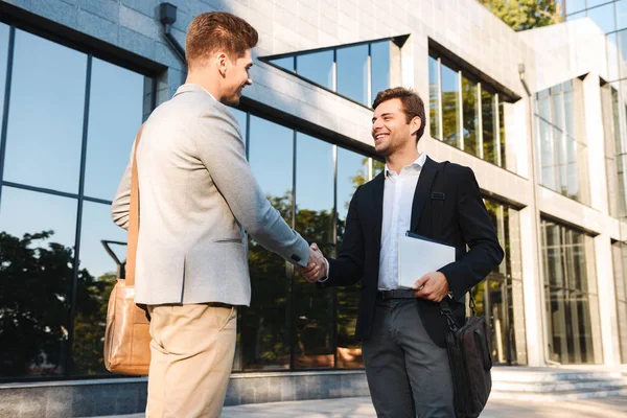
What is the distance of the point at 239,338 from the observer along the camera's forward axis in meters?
11.0

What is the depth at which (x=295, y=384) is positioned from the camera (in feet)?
37.0

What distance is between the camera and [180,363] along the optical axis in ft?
7.51

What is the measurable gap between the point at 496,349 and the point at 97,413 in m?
12.6

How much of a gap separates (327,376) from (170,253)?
32.6 feet

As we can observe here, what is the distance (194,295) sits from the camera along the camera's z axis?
2332 mm

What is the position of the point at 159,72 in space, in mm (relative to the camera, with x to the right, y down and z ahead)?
(-2201, -1947, 10203)

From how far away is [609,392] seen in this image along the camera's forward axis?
47.5ft

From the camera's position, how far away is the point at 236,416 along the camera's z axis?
8.70 m

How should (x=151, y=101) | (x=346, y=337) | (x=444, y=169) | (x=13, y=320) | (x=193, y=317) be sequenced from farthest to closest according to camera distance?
(x=346, y=337)
(x=151, y=101)
(x=13, y=320)
(x=444, y=169)
(x=193, y=317)

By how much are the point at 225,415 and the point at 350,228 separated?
5.97m

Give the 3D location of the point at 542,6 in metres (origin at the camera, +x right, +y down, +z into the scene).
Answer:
(11.20, -9.87, 34.88)

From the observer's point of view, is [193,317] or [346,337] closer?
[193,317]

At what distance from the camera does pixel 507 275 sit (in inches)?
766

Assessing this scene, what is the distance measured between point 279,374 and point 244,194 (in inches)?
354

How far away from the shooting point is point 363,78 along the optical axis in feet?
46.9

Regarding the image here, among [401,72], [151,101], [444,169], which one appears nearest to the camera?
[444,169]

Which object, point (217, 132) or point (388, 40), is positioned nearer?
point (217, 132)

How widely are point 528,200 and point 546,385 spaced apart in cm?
777

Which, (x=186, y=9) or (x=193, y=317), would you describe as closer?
(x=193, y=317)

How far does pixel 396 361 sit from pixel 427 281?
40 centimetres

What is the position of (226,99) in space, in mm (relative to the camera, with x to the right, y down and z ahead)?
(-326, -408, 2672)

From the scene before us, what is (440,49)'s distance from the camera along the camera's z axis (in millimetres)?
17062
